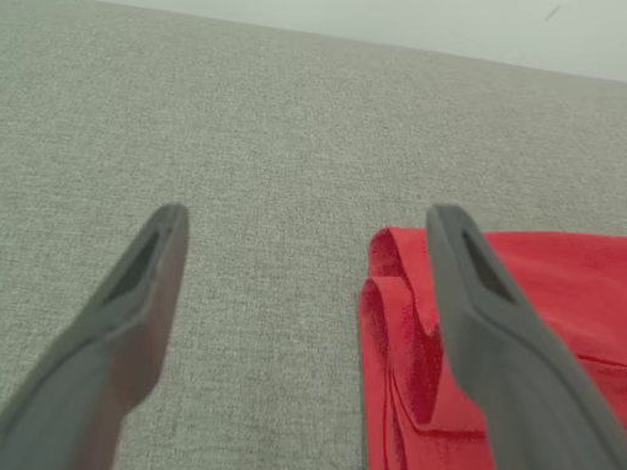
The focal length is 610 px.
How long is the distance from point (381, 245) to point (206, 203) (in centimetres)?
7.8

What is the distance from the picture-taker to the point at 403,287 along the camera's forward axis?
0.733 feet

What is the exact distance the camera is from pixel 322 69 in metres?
0.382

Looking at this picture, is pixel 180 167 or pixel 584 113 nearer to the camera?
pixel 180 167

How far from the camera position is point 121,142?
0.285 metres

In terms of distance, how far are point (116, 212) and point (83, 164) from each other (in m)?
0.037

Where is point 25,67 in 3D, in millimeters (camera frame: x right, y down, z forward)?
(-162, -94, 323)

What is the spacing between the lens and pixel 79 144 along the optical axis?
0.278 m

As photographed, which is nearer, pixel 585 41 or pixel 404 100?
pixel 404 100

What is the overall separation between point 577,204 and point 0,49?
1.080 ft

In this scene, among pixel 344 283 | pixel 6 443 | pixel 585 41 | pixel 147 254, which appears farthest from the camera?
pixel 585 41

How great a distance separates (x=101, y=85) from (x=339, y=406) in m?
0.215

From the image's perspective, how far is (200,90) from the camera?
0.330m

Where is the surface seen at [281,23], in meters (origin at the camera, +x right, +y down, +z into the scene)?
(-0.034, -0.215, 0.591)

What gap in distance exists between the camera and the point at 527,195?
30.7 centimetres

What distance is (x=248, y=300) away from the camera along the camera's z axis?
232 mm

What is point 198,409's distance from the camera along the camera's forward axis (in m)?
0.203

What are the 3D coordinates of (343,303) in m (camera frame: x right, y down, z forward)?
(0.011, 0.026, 0.239)

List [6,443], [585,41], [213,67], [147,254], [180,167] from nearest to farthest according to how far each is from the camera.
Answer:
[6,443] < [147,254] < [180,167] < [213,67] < [585,41]

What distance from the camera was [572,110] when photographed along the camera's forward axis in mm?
403

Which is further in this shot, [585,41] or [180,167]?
[585,41]

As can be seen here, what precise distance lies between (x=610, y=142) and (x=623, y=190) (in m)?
0.056

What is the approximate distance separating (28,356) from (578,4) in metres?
0.601
